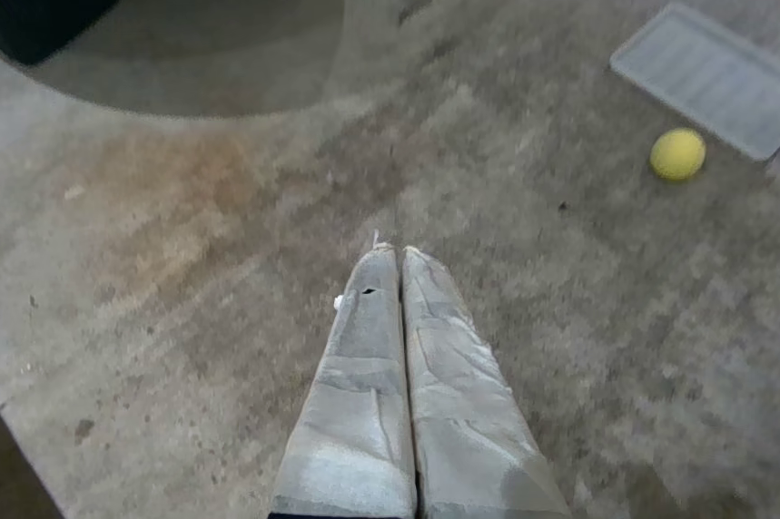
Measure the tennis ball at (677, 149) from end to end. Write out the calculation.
Real span ≈ 6.8 cm
Edges: (677, 129), (677, 181)
Span in the image = 181 − 129 = 52 px
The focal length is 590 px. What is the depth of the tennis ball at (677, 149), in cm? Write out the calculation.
Distance from the camera = focal length × real span / span in the image = 590 × 6.8 / 52 = 77.2 cm
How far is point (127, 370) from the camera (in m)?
0.73
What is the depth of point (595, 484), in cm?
66.4
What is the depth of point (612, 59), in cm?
91.3
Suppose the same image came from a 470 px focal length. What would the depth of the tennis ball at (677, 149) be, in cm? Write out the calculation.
Distance from the camera = focal length × real span / span in the image = 470 × 6.8 / 52 = 61.5 cm
